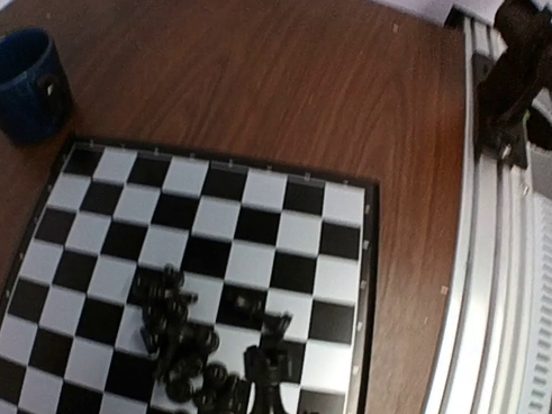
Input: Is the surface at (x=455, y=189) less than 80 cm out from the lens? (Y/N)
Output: Y
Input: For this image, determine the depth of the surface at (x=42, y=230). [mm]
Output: About 263 mm
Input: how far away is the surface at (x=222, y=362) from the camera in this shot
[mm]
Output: About 230 mm
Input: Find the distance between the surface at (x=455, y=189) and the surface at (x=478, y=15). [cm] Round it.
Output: About 38 cm
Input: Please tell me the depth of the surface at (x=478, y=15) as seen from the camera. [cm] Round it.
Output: About 51 cm
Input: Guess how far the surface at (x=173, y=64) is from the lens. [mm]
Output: About 387 mm
